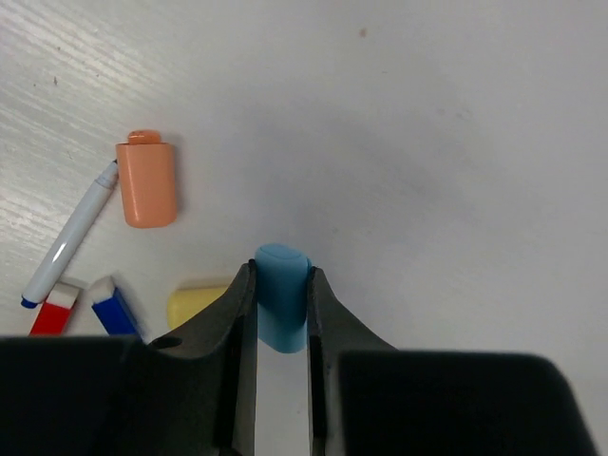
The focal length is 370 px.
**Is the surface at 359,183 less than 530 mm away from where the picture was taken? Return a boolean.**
true

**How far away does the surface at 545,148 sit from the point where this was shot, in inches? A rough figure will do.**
Around 10 in.

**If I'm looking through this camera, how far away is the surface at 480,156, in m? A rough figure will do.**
Close to 0.25 m.

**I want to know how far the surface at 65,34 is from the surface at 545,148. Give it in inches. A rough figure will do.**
Roughly 12 in in a straight line.

